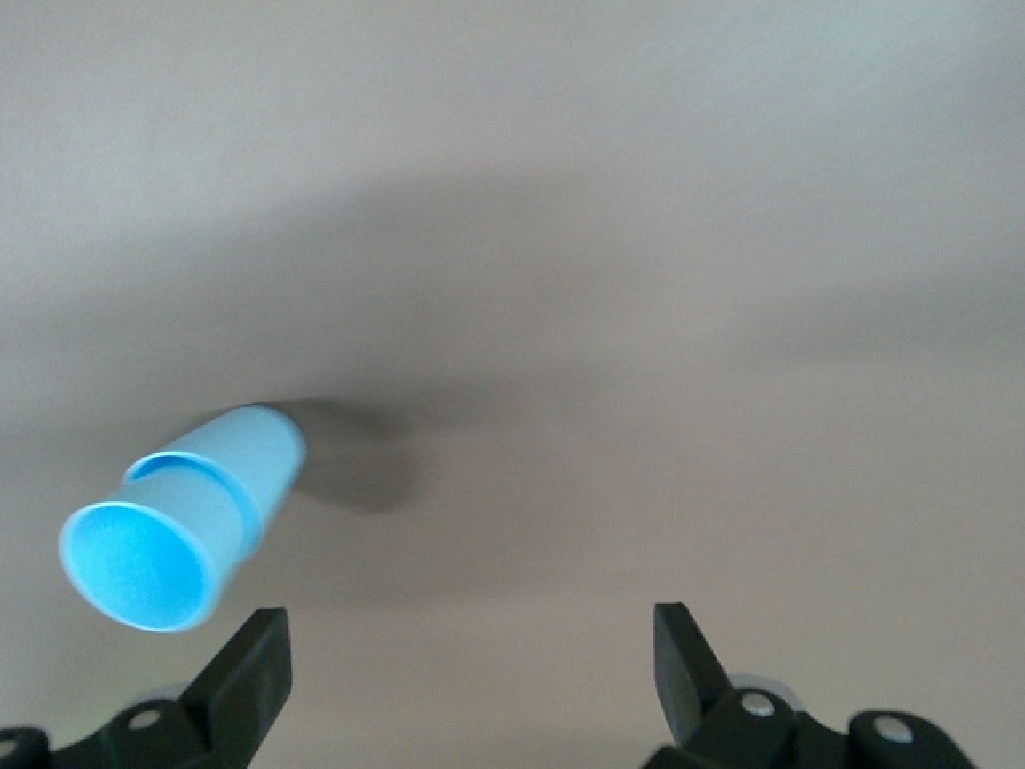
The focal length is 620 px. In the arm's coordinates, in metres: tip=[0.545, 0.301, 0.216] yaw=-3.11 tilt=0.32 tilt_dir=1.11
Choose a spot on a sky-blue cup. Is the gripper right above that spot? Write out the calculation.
Sky-blue cup: pixel (151, 553)
Spot straight below the gripper: (552, 345)
Gap right in the image ≈ -0.178 m
Gap up in the image ≈ -0.067 m
Image right, in the arm's axes = (cos(yaw), sin(yaw)) = (cos(-3.11), sin(-3.11)) = (-1.000, -0.032)
Image up, in the arm's axes = (-sin(yaw), cos(yaw)) = (0.032, -1.000)
Move = gap right * image right + gap up * image up = -0.178 * (-1.000, -0.032) + (-0.067) * (0.032, -1.000) = (0.176, 0.073) m
New position = tip + move = (0.545, 0.301) + (0.176, 0.073) = (0.721, 0.374) m
Distance to move = sqrt(0.176^2 + 0.073^2) = 0.191 m
Lined up (within 0.02 m)? 0.191 >= 0.02, so no
